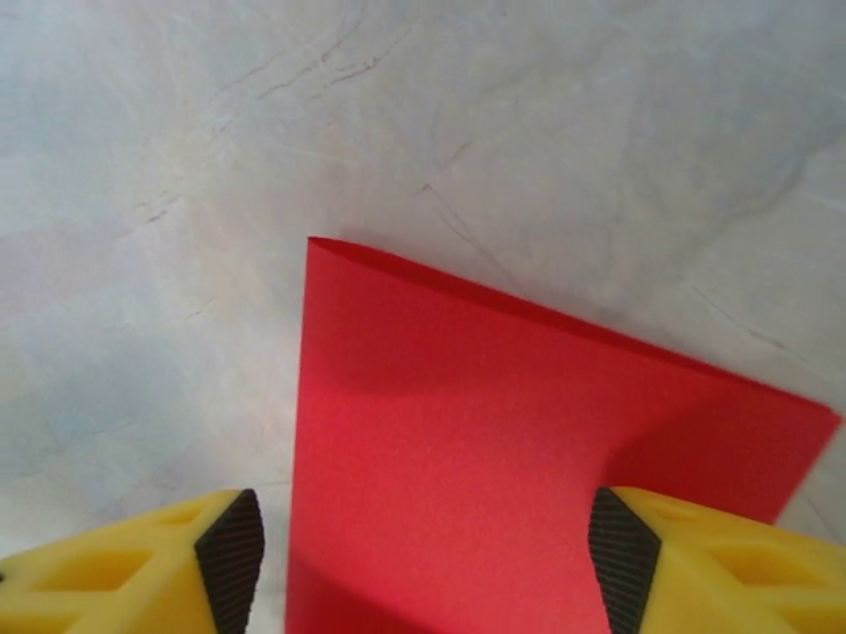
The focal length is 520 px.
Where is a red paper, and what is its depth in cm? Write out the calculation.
Pixel: (468, 415)
Edges: (296, 435), (809, 466)
Size in pixels = sqrt((809 - 296)**2 + (466 - 435)**2) = 514 px
Actual size ~ 10.7 cm
Distance from the camera = focal length * actual size / size in pixels = 520 * 10.7 / 514 = 10.8 cm
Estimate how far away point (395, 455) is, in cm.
12.0
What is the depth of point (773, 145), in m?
0.068
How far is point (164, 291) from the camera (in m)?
0.144
